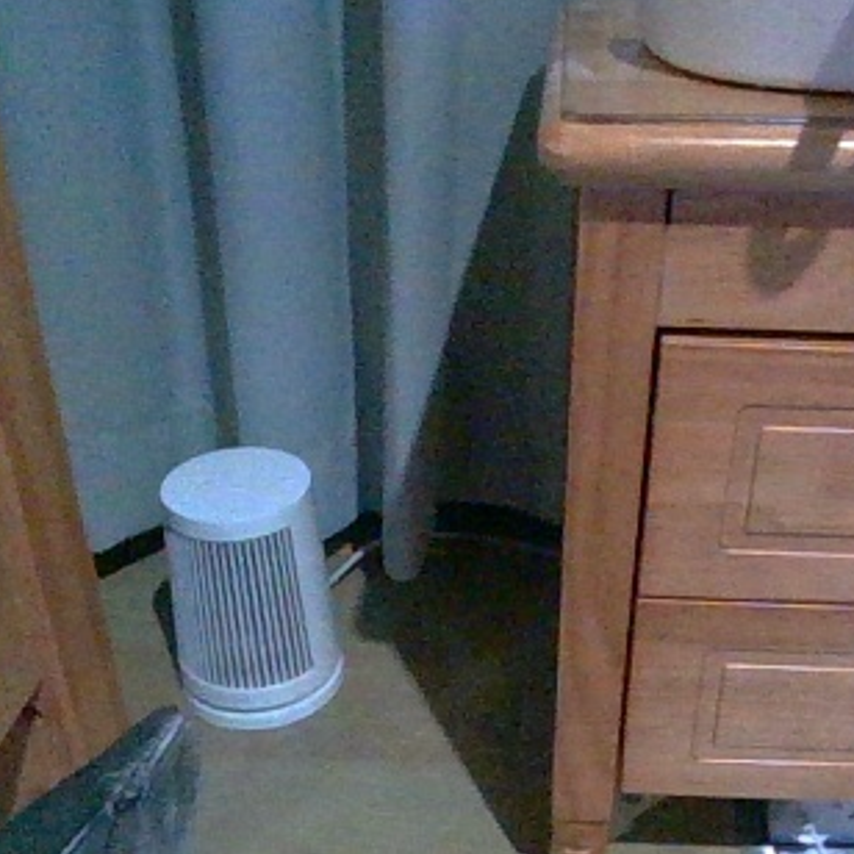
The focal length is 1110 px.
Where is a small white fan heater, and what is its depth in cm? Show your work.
Location: (256, 641)
Opposite edges: (222, 450), (272, 725)
Span in the image = √((272 - 222)² + (725 - 450)²) = 280 px
True span ≈ 21.6 cm
Depth = focal length × true span / span in the image = 1110 × 21.6 / 280 = 85.6 cm
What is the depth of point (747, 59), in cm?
48.9
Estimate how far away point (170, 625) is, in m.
0.910
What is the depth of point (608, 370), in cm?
50.0
